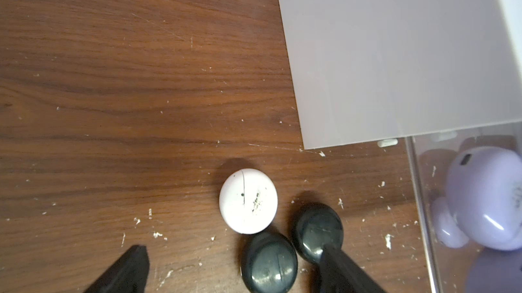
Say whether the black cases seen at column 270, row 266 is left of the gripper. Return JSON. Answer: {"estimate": false}
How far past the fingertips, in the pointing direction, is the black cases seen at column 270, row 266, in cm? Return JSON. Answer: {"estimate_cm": 4.2}
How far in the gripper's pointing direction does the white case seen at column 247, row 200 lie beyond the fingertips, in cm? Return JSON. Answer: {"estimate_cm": 6.6}
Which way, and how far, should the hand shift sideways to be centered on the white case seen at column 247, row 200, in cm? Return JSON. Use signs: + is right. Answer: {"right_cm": 1.3}
